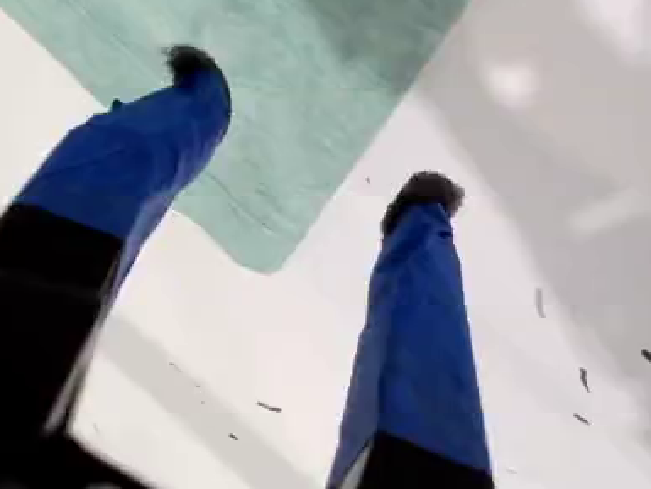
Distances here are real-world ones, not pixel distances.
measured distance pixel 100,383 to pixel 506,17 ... 25.4 cm
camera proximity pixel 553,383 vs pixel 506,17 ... pixel 506,17
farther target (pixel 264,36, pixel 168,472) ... pixel 168,472
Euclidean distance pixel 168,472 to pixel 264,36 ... 23.3 cm
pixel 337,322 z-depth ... 28.2 cm
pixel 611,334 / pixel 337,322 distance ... 9.2 cm
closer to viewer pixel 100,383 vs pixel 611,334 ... pixel 611,334
